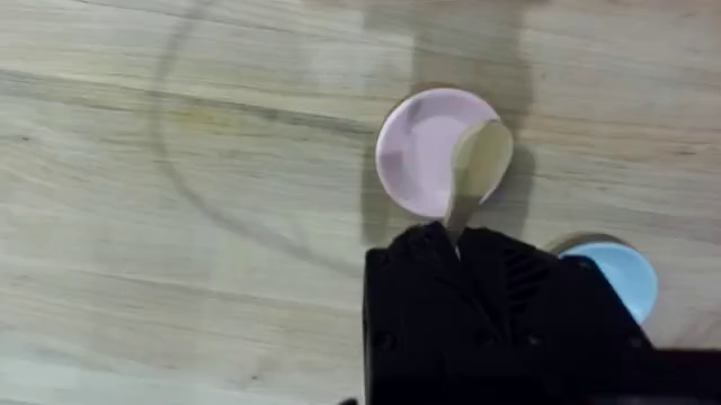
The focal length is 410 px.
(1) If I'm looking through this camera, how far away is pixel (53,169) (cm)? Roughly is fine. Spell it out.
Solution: Twenty-eight centimetres.
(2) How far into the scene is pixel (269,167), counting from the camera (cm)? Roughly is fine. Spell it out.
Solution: Twenty-seven centimetres.
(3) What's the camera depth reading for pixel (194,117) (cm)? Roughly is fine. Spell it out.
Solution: Twenty-six centimetres.
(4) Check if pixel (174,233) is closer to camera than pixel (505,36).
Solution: No.
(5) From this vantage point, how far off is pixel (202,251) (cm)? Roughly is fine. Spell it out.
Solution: Twenty-nine centimetres.
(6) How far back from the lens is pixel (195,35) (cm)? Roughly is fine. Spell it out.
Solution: Twenty-four centimetres.
